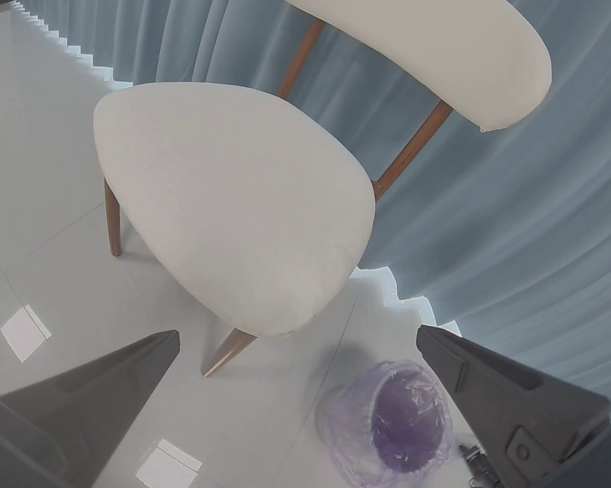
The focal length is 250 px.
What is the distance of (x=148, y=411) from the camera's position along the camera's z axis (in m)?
0.418

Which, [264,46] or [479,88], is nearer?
[479,88]

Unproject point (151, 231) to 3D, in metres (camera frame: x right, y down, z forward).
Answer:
(-0.139, -0.009, 0.200)

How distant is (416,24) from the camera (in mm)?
257

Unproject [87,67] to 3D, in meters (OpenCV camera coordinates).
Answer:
(-1.089, -0.844, 0.761)

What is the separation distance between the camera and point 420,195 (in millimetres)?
648

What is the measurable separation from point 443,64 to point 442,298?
84.5 centimetres

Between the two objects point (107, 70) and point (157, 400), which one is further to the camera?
point (107, 70)

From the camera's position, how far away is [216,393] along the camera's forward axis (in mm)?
507

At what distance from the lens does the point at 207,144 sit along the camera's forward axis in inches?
10.87

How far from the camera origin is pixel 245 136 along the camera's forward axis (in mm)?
316

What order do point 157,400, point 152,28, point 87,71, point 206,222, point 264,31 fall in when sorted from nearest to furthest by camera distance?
1. point 206,222
2. point 157,400
3. point 264,31
4. point 152,28
5. point 87,71

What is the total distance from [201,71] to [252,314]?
29.58 inches

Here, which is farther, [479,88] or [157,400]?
[157,400]

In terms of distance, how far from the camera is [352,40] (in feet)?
1.442

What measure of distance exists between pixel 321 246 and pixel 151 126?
25.1cm

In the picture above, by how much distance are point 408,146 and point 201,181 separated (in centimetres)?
36.8

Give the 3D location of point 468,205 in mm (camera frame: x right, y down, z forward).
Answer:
(479, -102, 647)

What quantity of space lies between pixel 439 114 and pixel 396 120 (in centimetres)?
20.5

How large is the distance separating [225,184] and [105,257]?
1.660ft

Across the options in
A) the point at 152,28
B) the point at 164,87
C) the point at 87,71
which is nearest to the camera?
the point at 164,87

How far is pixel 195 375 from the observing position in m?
0.506

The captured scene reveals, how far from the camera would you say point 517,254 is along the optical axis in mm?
654
